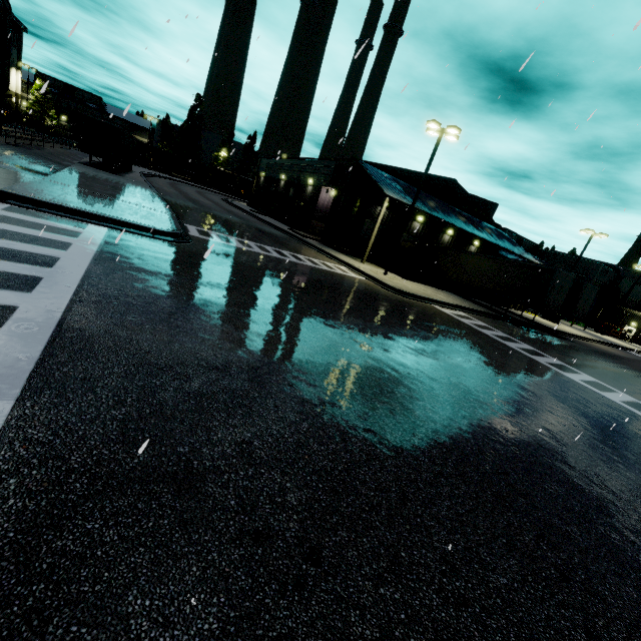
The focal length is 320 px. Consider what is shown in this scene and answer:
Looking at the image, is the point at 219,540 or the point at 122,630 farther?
the point at 219,540

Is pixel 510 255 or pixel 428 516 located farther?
pixel 510 255

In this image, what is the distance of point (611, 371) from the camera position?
59.6 ft

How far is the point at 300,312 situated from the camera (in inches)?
354

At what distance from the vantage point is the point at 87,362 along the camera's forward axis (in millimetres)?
4074

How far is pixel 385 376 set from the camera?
6812 mm

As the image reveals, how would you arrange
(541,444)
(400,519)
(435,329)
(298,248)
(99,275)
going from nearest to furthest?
(400,519)
(541,444)
(99,275)
(435,329)
(298,248)

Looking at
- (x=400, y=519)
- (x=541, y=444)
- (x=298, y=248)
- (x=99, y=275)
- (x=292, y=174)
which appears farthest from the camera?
(x=292, y=174)

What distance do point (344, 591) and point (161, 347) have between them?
4.00 metres

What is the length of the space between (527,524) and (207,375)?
15.1 feet

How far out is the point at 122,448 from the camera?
3.08 meters

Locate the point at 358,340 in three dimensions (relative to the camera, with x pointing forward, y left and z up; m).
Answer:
(8.45, -0.99, -0.51)

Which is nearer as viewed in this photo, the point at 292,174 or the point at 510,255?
the point at 292,174

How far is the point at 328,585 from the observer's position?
254 centimetres

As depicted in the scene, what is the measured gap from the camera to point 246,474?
3279 millimetres

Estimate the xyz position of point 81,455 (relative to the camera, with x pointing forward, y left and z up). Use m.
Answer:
(2.88, 2.14, -1.21)

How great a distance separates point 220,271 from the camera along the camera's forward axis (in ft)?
33.6

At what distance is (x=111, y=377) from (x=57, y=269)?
12.9 ft

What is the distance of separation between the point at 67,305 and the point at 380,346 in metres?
6.69

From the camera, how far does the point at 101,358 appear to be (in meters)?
4.24

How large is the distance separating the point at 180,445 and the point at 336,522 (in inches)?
69.0

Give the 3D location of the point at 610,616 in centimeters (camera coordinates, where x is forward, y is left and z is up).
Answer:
(313, -284, -289)

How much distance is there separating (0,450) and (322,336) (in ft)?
19.2
